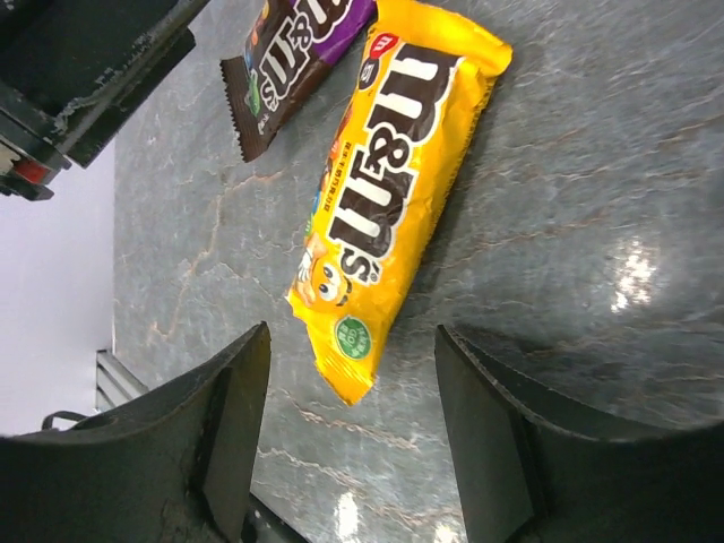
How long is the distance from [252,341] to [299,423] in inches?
4.39

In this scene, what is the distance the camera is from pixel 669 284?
0.341 feet

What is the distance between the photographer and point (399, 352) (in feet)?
0.554

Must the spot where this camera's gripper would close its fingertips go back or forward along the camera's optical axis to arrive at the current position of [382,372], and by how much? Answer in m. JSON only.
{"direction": "forward", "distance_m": 0.027}

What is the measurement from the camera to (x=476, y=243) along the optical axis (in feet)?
0.470

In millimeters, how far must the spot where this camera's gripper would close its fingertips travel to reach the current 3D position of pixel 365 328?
10

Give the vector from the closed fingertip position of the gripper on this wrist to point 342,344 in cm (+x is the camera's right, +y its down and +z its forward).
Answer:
(-0.5, 0.6, 1.6)

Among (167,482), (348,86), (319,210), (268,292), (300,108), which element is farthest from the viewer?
(268,292)

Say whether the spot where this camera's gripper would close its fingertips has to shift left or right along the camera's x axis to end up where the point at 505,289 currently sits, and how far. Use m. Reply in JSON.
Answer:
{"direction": "right", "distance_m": 0.047}

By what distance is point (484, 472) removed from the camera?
9.3 cm

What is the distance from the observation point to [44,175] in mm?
127

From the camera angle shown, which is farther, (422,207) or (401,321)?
(401,321)

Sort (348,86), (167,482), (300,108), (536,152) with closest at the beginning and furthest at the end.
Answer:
(167,482), (536,152), (348,86), (300,108)

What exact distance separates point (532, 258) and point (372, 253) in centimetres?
5.1

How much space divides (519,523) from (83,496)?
65 millimetres

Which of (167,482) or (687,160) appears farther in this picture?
(687,160)

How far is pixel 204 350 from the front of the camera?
306 mm

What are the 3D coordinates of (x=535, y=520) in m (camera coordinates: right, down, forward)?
(0.027, 0.039, 0.068)

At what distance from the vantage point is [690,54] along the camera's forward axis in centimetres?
10.0

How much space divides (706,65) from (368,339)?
0.389 ft

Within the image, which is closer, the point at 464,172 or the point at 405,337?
the point at 464,172

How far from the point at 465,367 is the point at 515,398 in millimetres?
24

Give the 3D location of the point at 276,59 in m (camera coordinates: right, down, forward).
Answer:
(-0.038, -0.097, 0.201)

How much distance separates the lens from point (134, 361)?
437 mm

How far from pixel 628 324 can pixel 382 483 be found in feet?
0.374

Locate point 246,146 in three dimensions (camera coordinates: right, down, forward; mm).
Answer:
(-59, -66, 230)

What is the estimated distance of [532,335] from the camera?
0.425 ft
